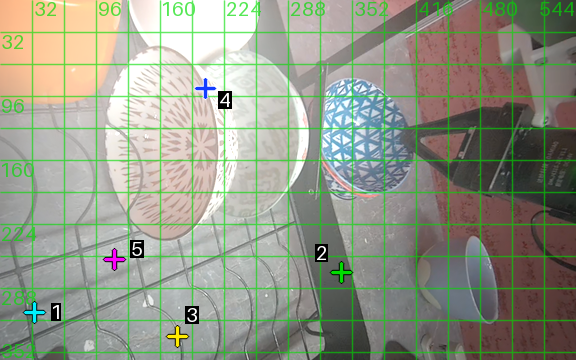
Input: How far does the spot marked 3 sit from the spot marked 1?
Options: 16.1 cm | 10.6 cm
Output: 10.6 cm
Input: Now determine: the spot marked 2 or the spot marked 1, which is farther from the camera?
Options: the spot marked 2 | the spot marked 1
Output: the spot marked 2
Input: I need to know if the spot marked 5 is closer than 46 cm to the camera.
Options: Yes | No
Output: Yes
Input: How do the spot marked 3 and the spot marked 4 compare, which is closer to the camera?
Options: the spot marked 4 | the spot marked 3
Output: the spot marked 4
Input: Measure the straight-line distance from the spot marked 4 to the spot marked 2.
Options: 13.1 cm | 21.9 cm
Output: 21.9 cm
